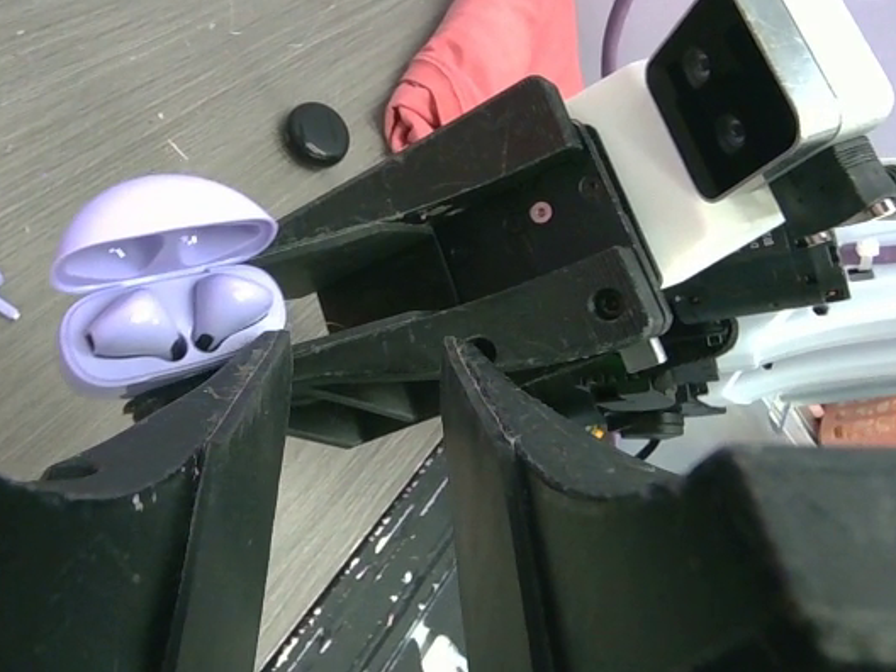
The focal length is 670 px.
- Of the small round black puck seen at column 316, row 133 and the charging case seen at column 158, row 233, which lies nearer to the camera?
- the charging case
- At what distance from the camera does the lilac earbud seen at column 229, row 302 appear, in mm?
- 139 mm
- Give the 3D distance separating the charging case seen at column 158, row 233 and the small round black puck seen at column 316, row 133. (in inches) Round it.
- 14 in
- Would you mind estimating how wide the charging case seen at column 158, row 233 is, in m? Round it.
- 0.04 m
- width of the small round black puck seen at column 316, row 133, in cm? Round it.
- 5 cm
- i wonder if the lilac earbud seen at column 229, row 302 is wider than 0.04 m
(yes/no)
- no
